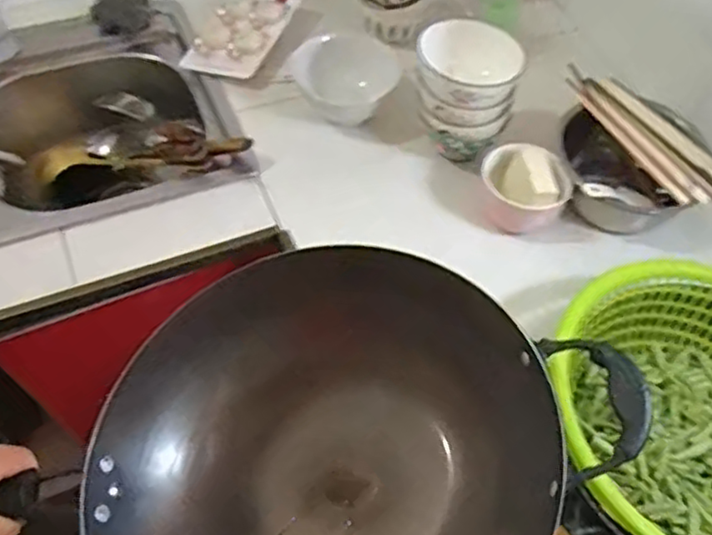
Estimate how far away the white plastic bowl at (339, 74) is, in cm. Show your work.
Edge pixels: (290, 72), (402, 72)
Actual size ≈ 15.5 cm
Size in pixels = 402 − 290 = 112 px
Focal length ≈ 660 px
Depth = focal length × actual size ÷ size in pixels = 660 × 15.5 ÷ 112 = 91.3 cm
